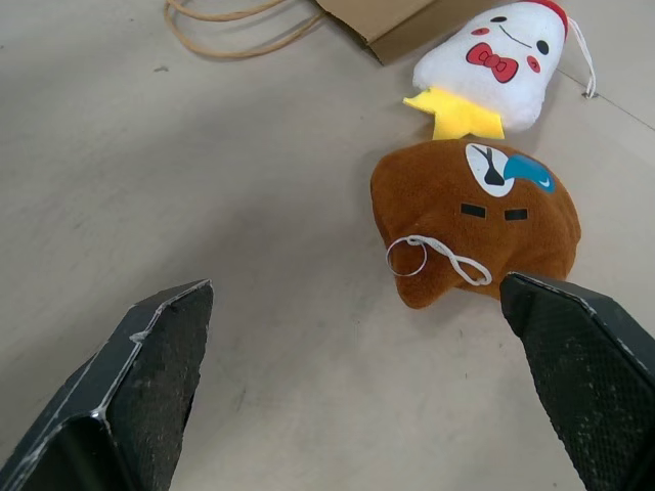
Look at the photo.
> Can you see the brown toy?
Yes
